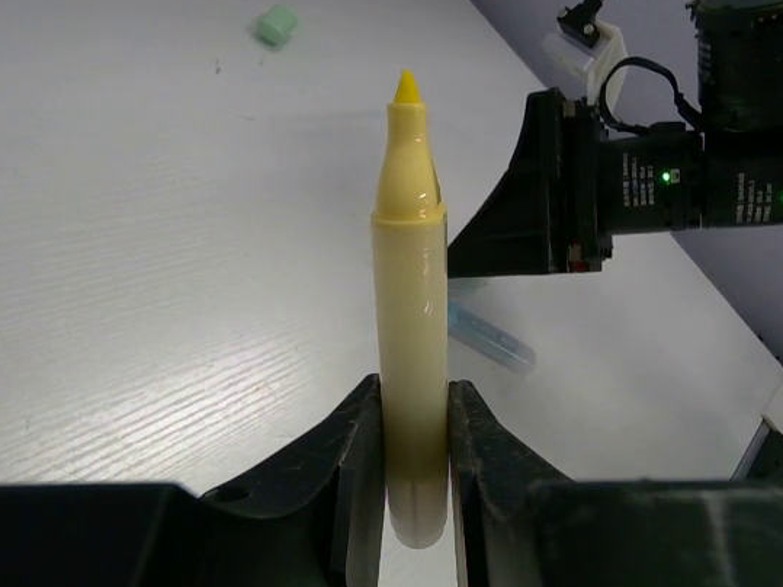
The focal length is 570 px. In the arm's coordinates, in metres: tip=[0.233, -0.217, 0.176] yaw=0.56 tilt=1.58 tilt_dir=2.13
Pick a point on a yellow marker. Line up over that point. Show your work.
Yellow marker: pixel (411, 260)
Spot straight below the gripper: (251, 565)
Gap right in the picture ≈ -0.025 m, after correcting for the viewing angle (in raw pixels, the point is right of the landing spot)
Gap up in the picture ≈ -0.006 m, after correcting for the viewing angle (in raw pixels, the point is above the landing spot)
Picture right, in the arm's axes = (cos(yaw), sin(yaw)) = (cos(0.56), sin(0.56)) = (0.847, 0.531)
Picture up, in the arm's axes = (-sin(yaw), cos(yaw)) = (-0.531, 0.847)
Move = gap right × picture right + gap up × picture up = -0.025 × (0.847, 0.531) + (-0.006) × (-0.531, 0.847) = (-0.018, -0.018) m
Goal = tip + move = (0.233, -0.217) + (-0.018, -0.018) = (0.215, -0.235) m
Length of the move = √((-0.018)² + (-0.018)²) = 0.025 m
Lined up before moving (within 0.02 m)? 0.025 ≥ 0.02, so no
